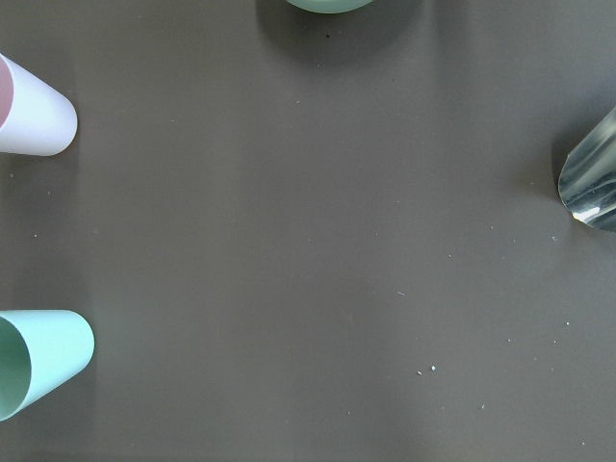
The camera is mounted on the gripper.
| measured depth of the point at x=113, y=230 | 0.386 m |
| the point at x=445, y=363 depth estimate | 0.337 m |
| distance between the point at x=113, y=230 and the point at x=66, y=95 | 0.131 m |
